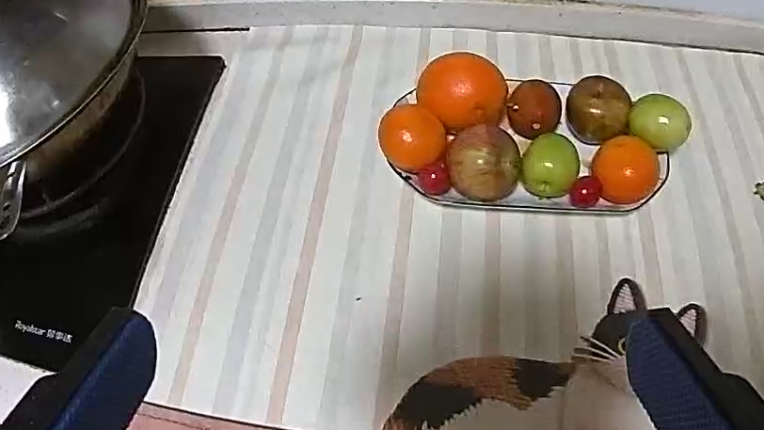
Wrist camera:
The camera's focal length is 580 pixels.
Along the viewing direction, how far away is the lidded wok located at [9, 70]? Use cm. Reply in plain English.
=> The depth of the lidded wok located at [9, 70] is 41.1 cm.
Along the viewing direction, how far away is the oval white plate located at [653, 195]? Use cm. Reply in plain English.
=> The depth of the oval white plate located at [653, 195] is 51.2 cm.
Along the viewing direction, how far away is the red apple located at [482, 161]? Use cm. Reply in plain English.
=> The depth of the red apple located at [482, 161] is 47.6 cm.
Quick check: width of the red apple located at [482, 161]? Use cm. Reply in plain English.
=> The true width of the red apple located at [482, 161] is 6.4 cm.
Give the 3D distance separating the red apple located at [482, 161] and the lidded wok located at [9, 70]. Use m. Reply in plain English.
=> From the red apple located at [482, 161] to the lidded wok located at [9, 70] it is 0.410 m.
